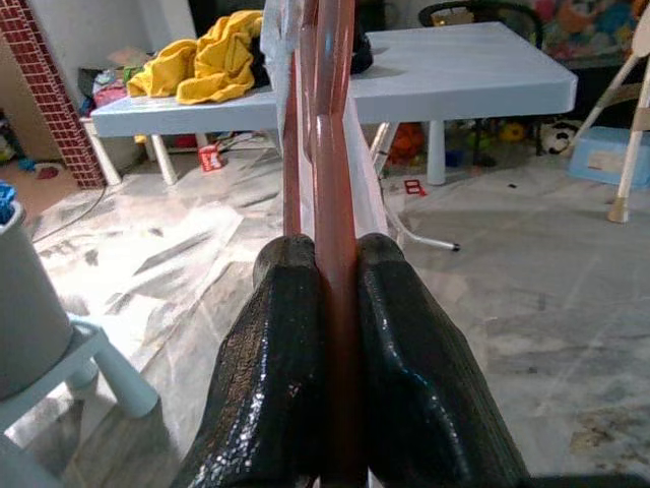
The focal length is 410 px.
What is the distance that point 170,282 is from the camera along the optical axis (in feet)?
4.868

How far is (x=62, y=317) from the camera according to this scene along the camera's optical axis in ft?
2.971

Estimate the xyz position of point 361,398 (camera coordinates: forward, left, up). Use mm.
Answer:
(65, -6, -24)

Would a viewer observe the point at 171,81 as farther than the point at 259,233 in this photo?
No

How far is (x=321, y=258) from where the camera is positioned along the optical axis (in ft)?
0.252

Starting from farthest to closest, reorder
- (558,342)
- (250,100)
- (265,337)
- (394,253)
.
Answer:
1. (558,342)
2. (250,100)
3. (394,253)
4. (265,337)

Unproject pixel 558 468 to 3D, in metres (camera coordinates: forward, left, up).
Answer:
(0.800, -0.454, -0.439)

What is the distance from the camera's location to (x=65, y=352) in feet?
2.924

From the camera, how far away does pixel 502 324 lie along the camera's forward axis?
1.099m

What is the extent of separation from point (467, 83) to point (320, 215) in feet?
1.912

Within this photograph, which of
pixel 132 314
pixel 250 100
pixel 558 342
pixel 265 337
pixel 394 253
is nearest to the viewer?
pixel 265 337

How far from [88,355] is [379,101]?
82.1 centimetres

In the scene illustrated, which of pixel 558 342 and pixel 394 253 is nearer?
pixel 394 253

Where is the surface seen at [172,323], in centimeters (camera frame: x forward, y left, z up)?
(130.2, 48.3, -25.9)

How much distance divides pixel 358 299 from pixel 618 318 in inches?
49.36

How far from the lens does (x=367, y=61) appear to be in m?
0.719

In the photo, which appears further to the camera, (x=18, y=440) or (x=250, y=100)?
(x=18, y=440)

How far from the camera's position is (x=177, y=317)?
4.345 feet

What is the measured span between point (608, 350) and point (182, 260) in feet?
4.526

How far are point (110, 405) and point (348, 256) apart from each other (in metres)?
1.237

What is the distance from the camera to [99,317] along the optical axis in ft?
4.533

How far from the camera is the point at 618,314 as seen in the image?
1.069 meters

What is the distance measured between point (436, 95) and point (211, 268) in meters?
1.132
